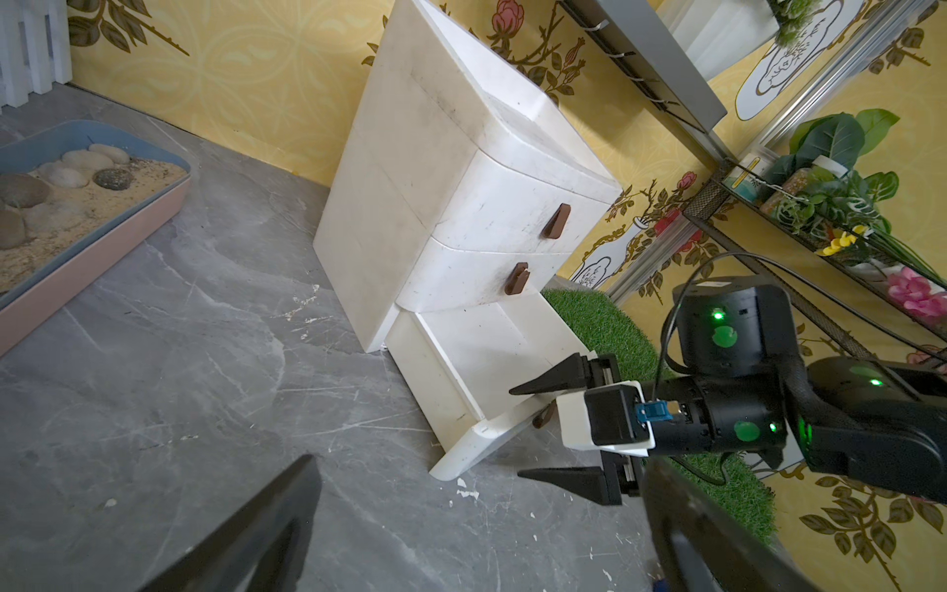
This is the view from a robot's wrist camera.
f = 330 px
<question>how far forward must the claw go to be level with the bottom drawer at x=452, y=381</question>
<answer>164 millimetres ahead.</answer>
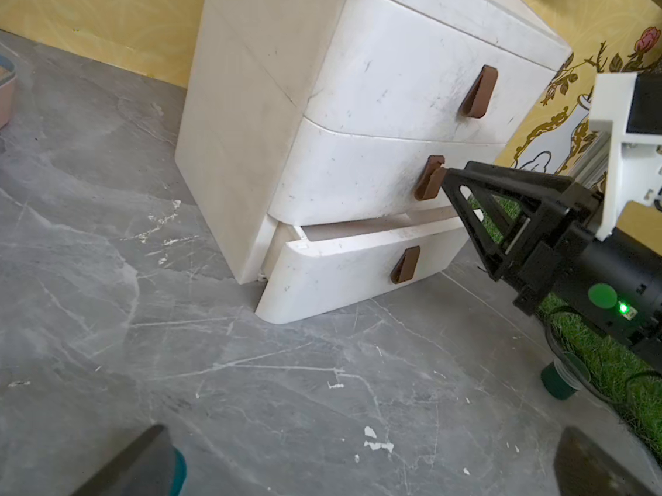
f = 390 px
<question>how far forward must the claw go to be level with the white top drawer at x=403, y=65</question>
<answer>199 millimetres ahead.</answer>
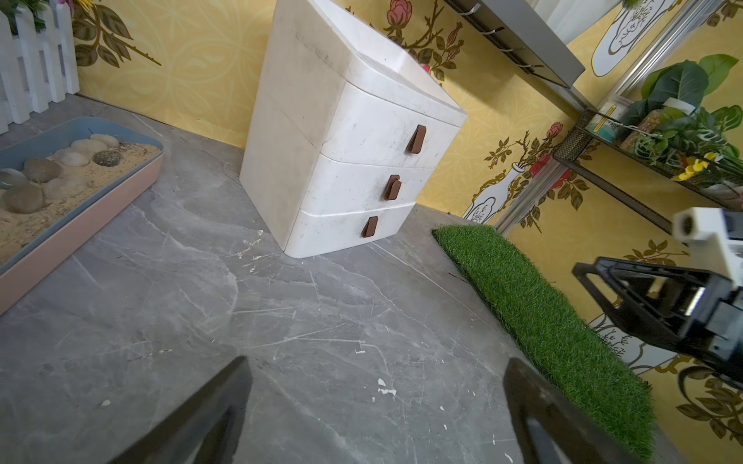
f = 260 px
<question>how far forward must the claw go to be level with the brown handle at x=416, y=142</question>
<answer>309 millimetres ahead.</answer>
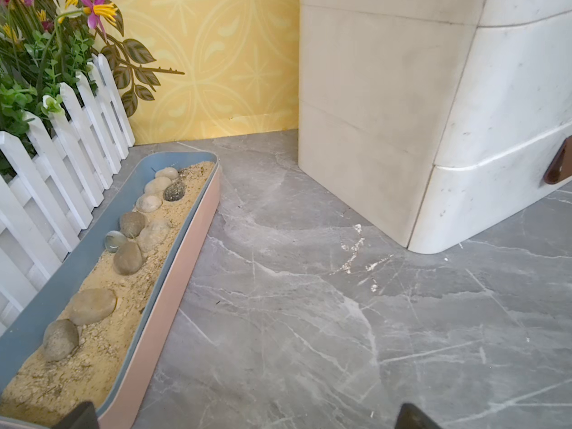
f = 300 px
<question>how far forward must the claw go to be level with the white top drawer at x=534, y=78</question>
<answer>144 millimetres ahead.</answer>
